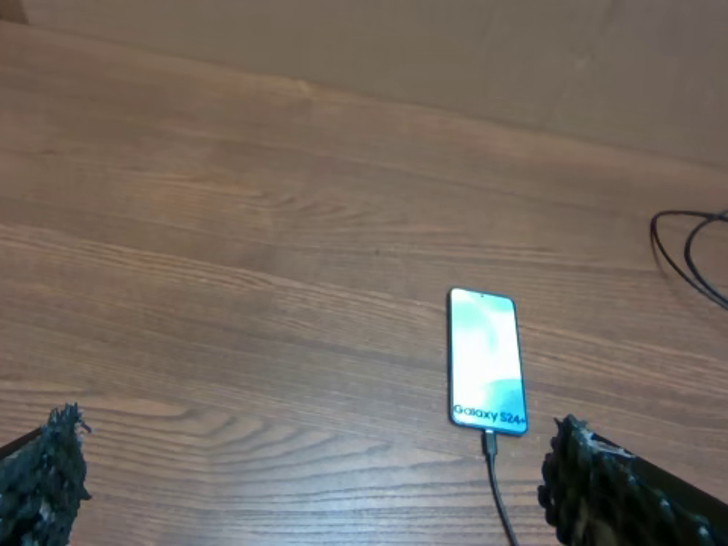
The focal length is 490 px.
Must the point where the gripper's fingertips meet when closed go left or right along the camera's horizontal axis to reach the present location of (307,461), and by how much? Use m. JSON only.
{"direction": "left", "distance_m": 0.041}

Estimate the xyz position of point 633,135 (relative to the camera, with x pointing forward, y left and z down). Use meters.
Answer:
(0.804, -0.418, -0.214)

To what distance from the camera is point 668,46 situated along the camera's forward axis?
2.279 ft

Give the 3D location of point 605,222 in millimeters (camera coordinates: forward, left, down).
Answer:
(699, -327, -69)

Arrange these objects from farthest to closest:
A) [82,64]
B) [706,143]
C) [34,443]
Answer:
[706,143], [82,64], [34,443]

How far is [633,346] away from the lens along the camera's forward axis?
0.579m

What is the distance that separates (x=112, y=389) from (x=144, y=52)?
0.538m

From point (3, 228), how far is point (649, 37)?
83.2cm

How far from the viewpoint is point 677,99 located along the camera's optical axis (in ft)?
2.473

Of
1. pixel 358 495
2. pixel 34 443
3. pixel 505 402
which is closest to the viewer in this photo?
pixel 34 443

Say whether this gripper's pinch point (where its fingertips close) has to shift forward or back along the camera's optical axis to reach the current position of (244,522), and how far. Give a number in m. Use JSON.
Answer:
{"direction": "forward", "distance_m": 0.292}

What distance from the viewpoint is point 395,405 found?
47.4cm

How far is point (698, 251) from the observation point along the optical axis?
70.4 centimetres

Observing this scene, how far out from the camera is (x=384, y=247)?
0.588 metres

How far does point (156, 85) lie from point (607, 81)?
2.122 feet

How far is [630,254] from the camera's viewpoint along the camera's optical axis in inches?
26.42

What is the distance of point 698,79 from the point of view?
0.730 meters

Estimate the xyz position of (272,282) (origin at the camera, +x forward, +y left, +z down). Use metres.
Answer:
(0.526, 0.100, 0.011)

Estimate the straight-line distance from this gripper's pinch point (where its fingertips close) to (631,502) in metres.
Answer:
0.052

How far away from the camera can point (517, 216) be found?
671 mm

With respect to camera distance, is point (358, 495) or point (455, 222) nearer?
point (358, 495)

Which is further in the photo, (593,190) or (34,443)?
(593,190)

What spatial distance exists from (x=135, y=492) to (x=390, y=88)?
63.7 centimetres

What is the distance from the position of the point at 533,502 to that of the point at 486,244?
29.8 cm

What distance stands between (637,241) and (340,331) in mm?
441

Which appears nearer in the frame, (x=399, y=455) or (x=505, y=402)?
(x=399, y=455)

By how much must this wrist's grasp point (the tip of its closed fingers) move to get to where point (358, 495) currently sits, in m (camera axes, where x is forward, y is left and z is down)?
(0.324, -0.004, 0.155)
